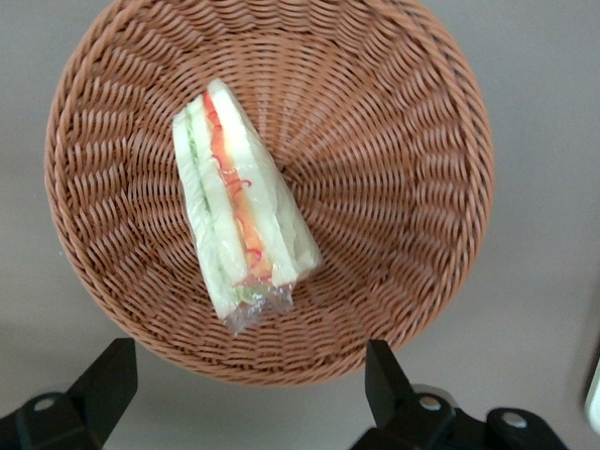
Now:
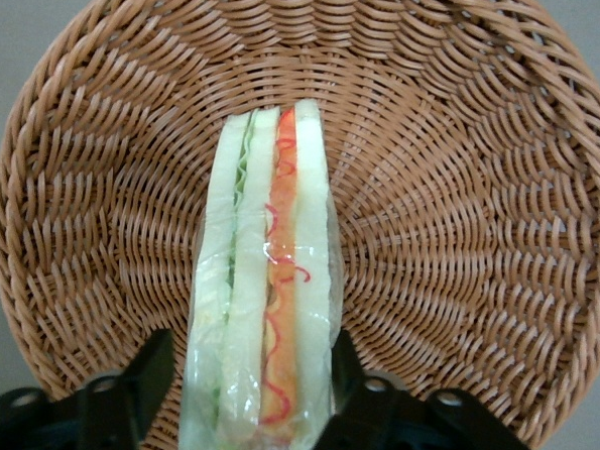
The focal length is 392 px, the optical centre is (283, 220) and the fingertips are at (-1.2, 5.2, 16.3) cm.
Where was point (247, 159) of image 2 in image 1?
[193, 136]
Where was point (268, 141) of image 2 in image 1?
[201, 118]
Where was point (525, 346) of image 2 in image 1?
[440, 227]
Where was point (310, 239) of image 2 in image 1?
[243, 161]
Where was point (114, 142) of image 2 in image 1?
[114, 171]
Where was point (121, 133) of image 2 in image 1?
[116, 163]
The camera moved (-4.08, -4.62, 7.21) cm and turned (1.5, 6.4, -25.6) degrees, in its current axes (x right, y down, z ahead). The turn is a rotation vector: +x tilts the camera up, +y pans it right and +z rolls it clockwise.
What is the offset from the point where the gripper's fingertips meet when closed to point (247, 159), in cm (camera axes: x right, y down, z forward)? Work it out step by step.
Match in image 1: (193, 136)
Lens distortion: small
Corrected for the turn = (193, 136) rotated by (-1.5, -6.4, 25.6) degrees = (192, 103)
Disparity in y = 103 - 159 = -56 px
Pixels from centre = 103 - 220 = -117 px
Depth = (focal length * move down - pixels from centre * move ahead) / disparity = (392 * (-4.62) - (-117) * 7.21) / (-56) = (-1811.04 - (-843.57)) / (-56) = -967.47 / (-56) = 17.3 cm
Right of the camera = (x - centre x) * depth / focal length = (247 - 283) * 17.3 / 392 = -1.6 cm
Down from the camera = (y - centre y) * depth / focal length = (159 - 220) * 17.3 / 392 = -2.7 cm
Offset = (right, down, depth) - fingertips = (-1.6, -2.7, 17.3) - (-1.2, 5.2, 16.3) = (-0.4, -7.9, 1.0) cm
Would the fingertips close on that exact spot? no
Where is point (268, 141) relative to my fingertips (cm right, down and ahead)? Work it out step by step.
Match in image 1: (201, 118)
Lens distortion: small
Corrected for the turn = (201, 118) rotated by (-1.5, -6.4, 25.6) degrees = (208, 91)
Disparity in x = 208 - 268 = -60 px
Pixels from centre = 208 - 283 = -75 px
Depth = (focal length * move right - pixels from centre * move ahead) / disparity = (392 * (-4.08) - (-75) * 7.21) / (-60) = (-1599.36 - (-540.75)) / (-60) = -1058.61 / (-60) = 17.6 cm
Right of the camera = (x - centre x) * depth / focal length = (268 - 283) * 17.6 / 392 = -0.7 cm
Down from the camera = (y - centre y) * depth / focal length = (141 - 220) * 17.6 / 392 = -3.5 cm
Offset = (right, down, depth) - fingertips = (-0.7, -3.5, 17.6) - (-1.2, 5.2, 16.3) = (0.5, -8.7, 1.3) cm
Would the fingertips close on that exact spot? no
